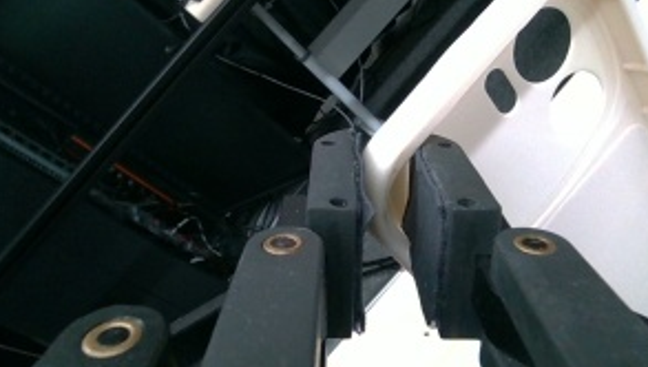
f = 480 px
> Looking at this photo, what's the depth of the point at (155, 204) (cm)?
Looks like 160.3 cm.
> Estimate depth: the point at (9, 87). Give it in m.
1.383 m from the camera.
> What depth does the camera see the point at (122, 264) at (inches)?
Around 47.9 in.
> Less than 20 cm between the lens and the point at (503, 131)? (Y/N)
Y.
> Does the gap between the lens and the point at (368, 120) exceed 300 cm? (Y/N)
N.
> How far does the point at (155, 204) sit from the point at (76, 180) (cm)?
The distance is about 80.9 cm.
